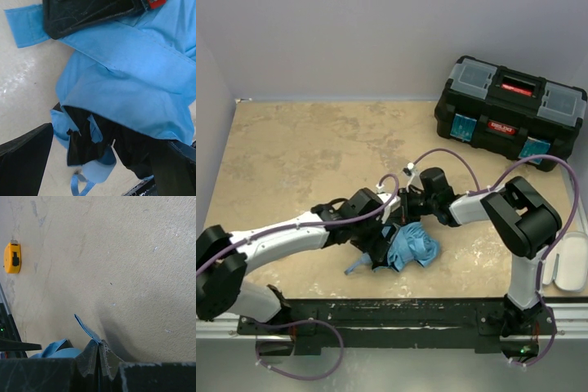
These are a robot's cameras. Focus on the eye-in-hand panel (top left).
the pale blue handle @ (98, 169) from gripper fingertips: 0.035 m
